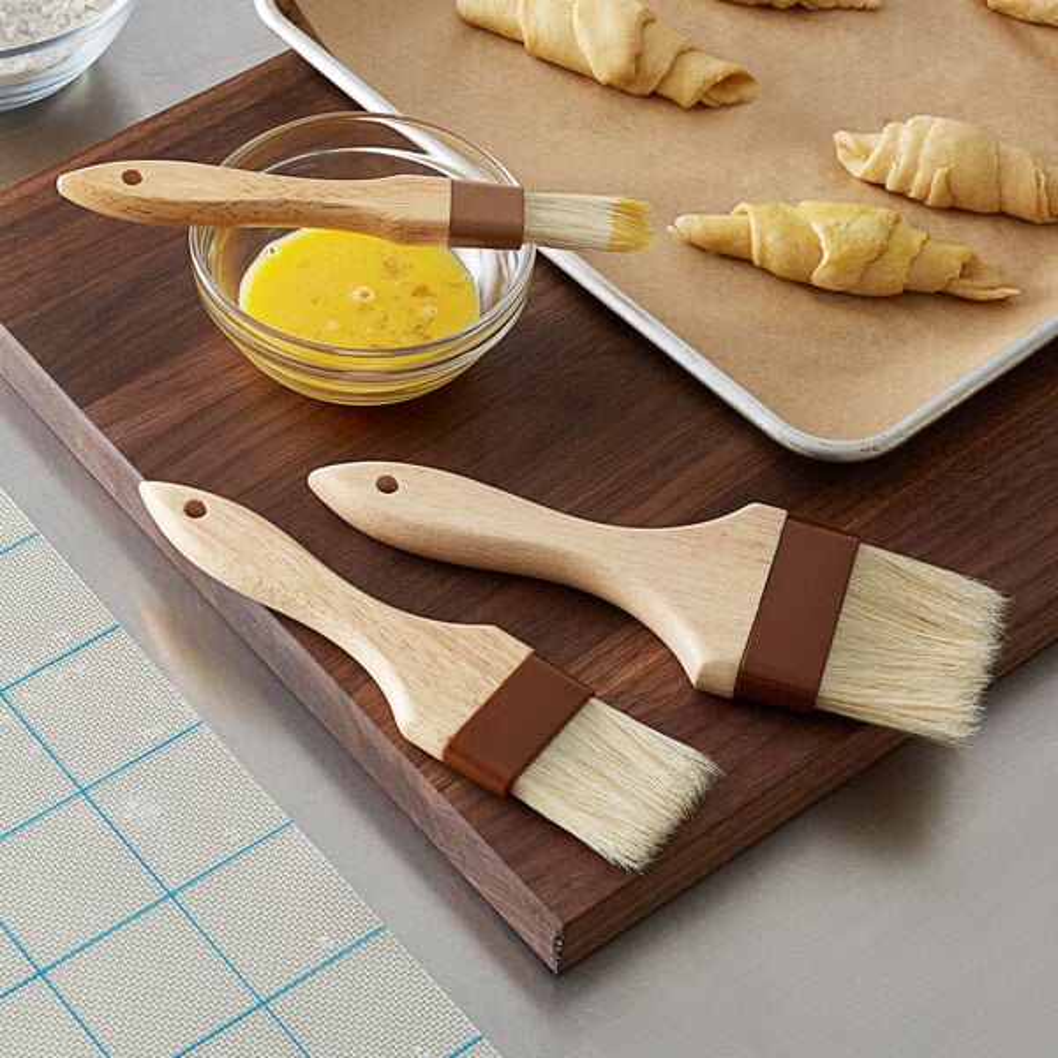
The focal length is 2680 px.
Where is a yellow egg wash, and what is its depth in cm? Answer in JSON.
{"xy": [358, 290], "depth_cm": 88.0}
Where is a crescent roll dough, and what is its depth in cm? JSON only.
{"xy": [845, 249], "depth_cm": 90.0}
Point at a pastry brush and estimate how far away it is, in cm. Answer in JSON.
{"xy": [722, 595], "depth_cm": 80.4}
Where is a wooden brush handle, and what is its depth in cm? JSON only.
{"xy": [581, 554], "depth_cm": 81.4}
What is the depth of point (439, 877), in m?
0.80
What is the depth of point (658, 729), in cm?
79.6
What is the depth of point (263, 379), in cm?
87.9
